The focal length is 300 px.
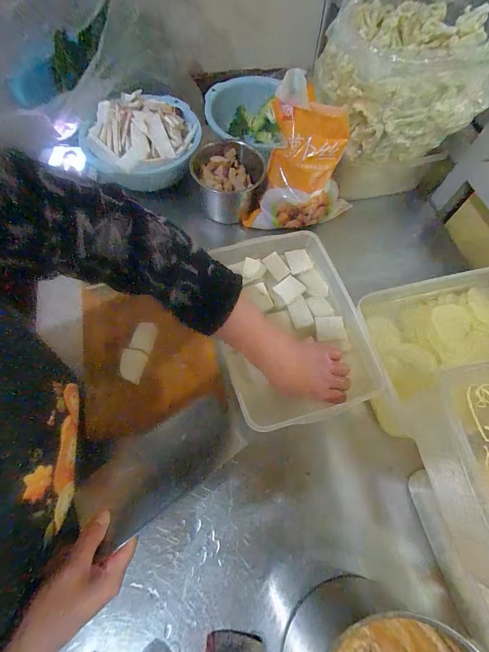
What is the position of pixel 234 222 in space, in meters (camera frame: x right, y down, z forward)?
(-0.021, -0.207, 0.594)

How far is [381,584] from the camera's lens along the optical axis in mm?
367

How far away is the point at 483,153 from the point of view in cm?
52.7

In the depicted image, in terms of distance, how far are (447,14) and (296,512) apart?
82.0cm

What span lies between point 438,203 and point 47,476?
780 mm

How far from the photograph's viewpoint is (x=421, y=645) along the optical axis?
321 millimetres

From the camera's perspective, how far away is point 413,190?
24.15 inches

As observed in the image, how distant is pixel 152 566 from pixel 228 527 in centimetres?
10.3

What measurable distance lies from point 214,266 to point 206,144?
376mm

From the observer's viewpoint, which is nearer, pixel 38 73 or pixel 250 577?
pixel 250 577

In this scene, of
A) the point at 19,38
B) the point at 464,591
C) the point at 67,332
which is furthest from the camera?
the point at 19,38

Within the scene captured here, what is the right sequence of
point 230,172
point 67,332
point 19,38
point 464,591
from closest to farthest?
point 464,591 → point 67,332 → point 230,172 → point 19,38

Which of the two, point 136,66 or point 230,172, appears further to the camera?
point 136,66

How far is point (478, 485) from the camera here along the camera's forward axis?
1.112 feet

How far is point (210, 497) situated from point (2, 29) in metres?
1.075

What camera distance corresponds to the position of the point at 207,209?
58.3 centimetres

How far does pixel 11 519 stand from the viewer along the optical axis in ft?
0.837

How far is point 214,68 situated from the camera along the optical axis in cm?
92.5

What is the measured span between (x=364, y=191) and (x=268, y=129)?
265mm

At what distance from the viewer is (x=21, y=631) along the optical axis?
0.753 feet

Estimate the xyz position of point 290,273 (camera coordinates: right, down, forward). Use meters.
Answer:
(0.073, -0.083, 0.467)

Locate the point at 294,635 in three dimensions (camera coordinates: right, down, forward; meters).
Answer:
(0.057, 0.357, 0.342)

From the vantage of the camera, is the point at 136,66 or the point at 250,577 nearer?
the point at 250,577
